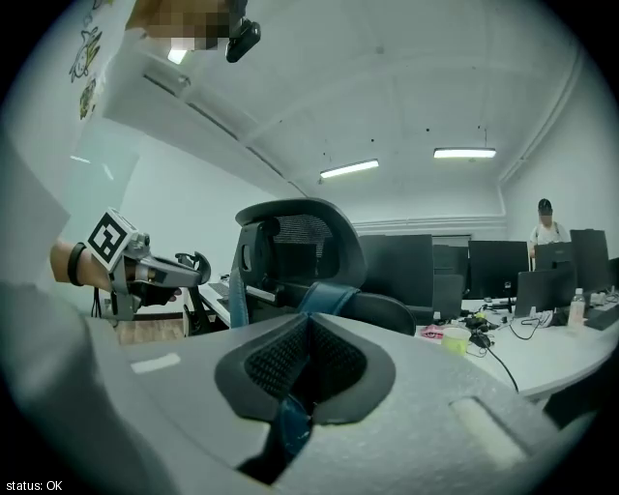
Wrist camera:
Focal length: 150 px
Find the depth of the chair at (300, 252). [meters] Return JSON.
{"value_m": 0.28}
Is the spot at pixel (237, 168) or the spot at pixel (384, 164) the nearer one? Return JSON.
{"value": "spot at pixel (237, 168)"}
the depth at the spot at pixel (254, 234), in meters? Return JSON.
{"value_m": 0.24}
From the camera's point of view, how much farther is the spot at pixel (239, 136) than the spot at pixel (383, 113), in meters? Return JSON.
{"value_m": 0.59}
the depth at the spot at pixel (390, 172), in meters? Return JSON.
{"value_m": 2.86}
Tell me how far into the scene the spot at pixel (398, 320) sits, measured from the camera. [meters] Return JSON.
{"value_m": 0.17}
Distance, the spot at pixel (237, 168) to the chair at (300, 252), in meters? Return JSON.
{"value_m": 2.72}
